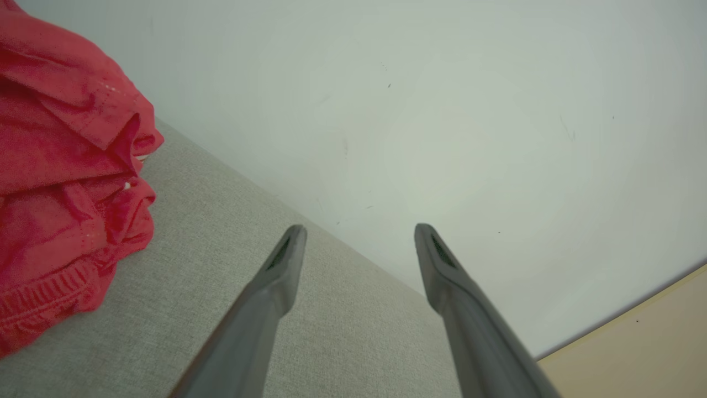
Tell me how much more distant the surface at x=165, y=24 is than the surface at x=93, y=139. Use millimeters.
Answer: 350
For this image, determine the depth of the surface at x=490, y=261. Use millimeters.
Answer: 874
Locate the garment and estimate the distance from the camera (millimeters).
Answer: x=60, y=183, 147mm
